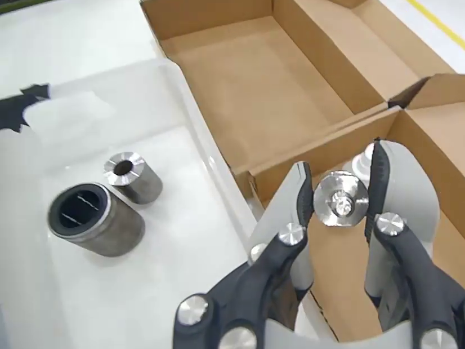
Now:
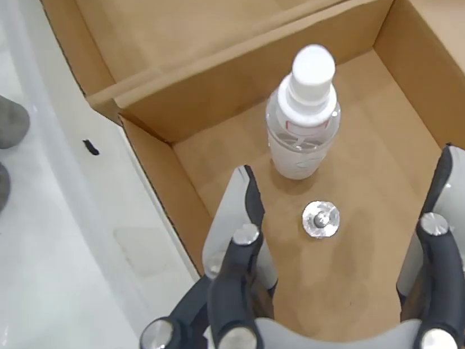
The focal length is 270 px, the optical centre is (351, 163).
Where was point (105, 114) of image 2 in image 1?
[239, 181]
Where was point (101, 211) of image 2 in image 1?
[209, 248]
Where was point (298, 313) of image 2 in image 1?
[346, 324]
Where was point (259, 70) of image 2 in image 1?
[321, 156]
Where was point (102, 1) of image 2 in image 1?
[213, 113]
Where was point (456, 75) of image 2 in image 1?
[441, 156]
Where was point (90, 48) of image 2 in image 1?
hidden
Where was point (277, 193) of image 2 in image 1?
[328, 236]
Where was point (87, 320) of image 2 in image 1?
hidden
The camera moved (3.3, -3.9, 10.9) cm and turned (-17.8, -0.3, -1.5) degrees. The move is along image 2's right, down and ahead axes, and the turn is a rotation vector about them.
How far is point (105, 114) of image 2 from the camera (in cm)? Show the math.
Match in image 1: (239, 181)
Lens distortion: too large to triangulate
Depth ~ 15.1 cm
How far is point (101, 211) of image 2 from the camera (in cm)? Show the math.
Match in image 1: (209, 248)
Lens distortion: too large to triangulate
Depth ~ 19.2 cm
